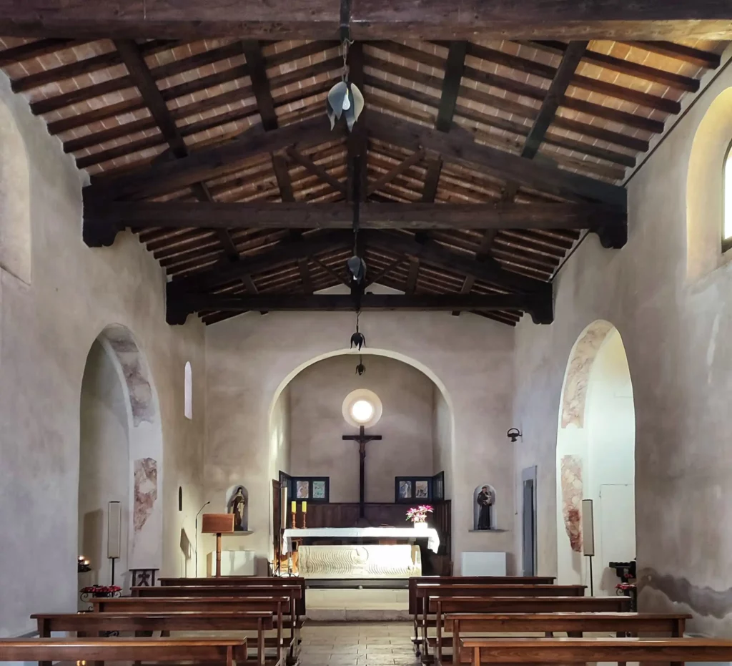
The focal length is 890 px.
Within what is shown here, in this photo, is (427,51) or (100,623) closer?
(100,623)

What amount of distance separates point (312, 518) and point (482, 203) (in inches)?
457

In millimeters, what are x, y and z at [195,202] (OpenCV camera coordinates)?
(-1710, -1312, 8945)

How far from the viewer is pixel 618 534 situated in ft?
37.2

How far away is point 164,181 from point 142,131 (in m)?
0.57

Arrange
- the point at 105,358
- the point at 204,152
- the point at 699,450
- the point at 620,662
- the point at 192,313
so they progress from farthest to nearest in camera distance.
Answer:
the point at 192,313
the point at 105,358
the point at 204,152
the point at 699,450
the point at 620,662

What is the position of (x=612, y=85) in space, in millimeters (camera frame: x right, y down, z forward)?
(1941, -1949, 7027)

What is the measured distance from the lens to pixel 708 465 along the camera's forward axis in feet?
21.1

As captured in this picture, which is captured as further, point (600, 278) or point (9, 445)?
point (600, 278)

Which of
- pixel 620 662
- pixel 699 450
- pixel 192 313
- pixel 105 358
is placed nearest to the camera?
pixel 620 662

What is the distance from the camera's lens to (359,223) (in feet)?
29.7

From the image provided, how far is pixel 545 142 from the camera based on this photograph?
27.5 feet

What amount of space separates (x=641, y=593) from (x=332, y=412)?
12536mm

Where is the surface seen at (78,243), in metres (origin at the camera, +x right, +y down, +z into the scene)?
(-2.72, -0.84, 8.41)

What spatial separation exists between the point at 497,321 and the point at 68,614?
386 inches

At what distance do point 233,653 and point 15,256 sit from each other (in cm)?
365

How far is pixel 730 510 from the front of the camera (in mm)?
6016

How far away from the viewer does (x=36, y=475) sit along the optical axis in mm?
7152

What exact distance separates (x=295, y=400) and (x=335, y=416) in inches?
38.3

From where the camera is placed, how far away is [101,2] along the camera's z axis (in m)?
4.96

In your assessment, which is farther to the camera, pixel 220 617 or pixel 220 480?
pixel 220 480

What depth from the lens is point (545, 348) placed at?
12.5 meters

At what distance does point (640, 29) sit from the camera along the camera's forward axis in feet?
16.6
